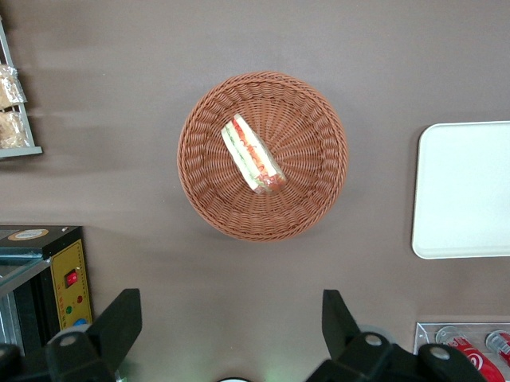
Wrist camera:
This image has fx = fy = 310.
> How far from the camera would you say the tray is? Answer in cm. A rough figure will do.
59
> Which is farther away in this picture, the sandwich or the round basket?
round basket
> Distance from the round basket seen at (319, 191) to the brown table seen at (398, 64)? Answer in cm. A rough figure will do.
27
